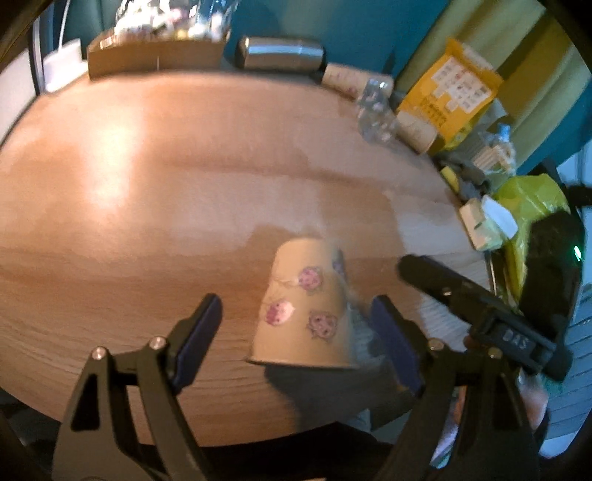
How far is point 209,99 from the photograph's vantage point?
25.3 centimetres

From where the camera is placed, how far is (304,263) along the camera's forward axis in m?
0.135

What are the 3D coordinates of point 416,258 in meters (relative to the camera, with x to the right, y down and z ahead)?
(0.078, 0.012, 0.130)

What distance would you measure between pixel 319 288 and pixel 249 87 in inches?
12.98

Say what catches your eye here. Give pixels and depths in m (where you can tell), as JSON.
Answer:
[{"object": "tan paper cup", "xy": [303, 307], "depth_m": 0.115}, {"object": "wooden table", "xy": [167, 185], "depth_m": 0.184}, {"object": "steel flask", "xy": [281, 54], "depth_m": 0.301}, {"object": "cardboard box", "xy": [155, 56]}, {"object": "tissue pack", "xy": [481, 226], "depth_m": 0.301}, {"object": "green bag", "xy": [533, 207]}]

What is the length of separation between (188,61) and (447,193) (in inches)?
20.76

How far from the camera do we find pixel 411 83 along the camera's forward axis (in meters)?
0.447

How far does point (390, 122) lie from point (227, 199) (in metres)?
0.290

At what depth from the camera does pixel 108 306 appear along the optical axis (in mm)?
124

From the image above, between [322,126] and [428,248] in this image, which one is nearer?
[428,248]

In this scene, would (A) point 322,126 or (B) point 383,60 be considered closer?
(A) point 322,126

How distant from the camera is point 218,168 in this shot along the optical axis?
21.2 centimetres

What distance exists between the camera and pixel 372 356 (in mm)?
184

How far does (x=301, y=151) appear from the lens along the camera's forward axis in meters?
0.264

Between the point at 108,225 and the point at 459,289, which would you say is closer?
the point at 459,289

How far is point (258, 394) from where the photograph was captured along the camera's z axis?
5.49 inches

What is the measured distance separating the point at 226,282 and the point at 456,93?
1.713 feet

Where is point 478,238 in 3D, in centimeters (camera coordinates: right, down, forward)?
(33.2, -0.2, 30.8)
